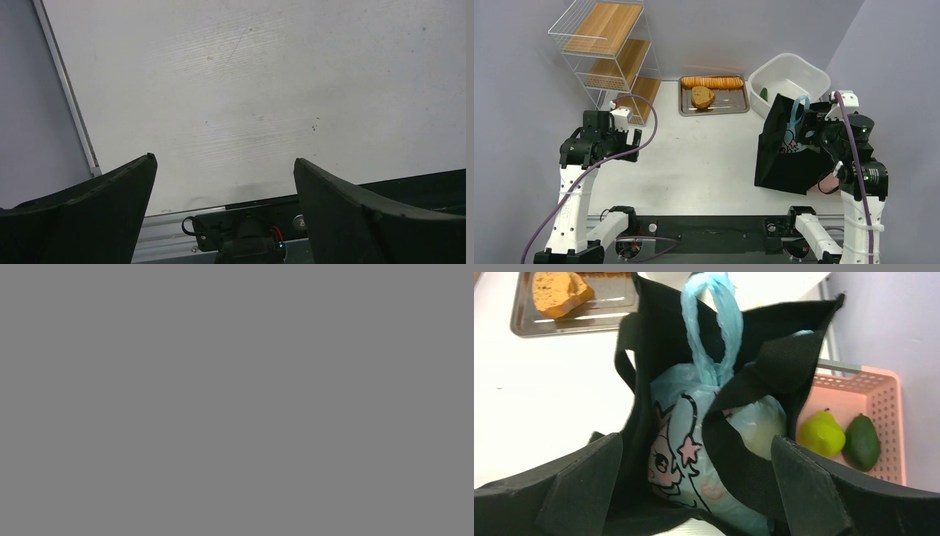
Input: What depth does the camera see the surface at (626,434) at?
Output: about 20.5 cm
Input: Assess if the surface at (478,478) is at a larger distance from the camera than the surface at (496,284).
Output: no
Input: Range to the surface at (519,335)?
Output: about 56.3 cm
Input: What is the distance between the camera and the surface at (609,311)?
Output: about 58.2 cm
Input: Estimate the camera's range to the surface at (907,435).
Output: about 41.0 cm
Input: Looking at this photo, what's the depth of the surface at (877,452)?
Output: about 43.0 cm
